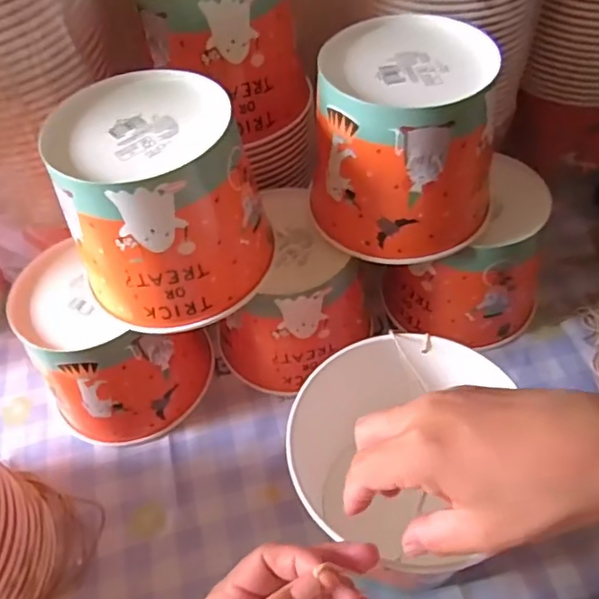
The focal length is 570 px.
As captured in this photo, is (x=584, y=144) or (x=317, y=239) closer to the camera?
(x=317, y=239)

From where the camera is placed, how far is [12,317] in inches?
18.74

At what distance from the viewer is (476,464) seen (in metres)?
0.24

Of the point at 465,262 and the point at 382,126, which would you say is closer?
the point at 382,126

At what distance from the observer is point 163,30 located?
46.6cm

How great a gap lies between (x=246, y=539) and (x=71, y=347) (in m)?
0.21

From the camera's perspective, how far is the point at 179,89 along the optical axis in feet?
1.38

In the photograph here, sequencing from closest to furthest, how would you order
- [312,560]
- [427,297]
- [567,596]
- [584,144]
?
[312,560]
[567,596]
[427,297]
[584,144]

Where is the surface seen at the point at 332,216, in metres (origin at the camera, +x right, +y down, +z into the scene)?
(0.028, -0.070, 0.479)

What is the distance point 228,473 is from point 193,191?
0.26 meters

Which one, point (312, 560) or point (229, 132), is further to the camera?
point (229, 132)

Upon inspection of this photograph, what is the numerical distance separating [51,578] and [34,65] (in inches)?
15.72

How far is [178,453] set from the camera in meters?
0.53

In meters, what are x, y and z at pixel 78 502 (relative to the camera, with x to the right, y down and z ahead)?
(-0.194, 0.178, 0.508)

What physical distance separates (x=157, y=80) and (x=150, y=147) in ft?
0.23

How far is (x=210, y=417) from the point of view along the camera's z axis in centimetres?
55.2

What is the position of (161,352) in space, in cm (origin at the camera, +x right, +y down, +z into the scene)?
(-11.9, 4.5, 49.4)

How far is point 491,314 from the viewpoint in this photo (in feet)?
1.77

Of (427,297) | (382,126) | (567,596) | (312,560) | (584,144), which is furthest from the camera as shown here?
(584,144)

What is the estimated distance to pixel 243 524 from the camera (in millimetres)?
484

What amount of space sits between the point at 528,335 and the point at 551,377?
0.05 metres

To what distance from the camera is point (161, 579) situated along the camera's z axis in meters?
0.47

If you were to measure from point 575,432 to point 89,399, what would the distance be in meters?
0.39
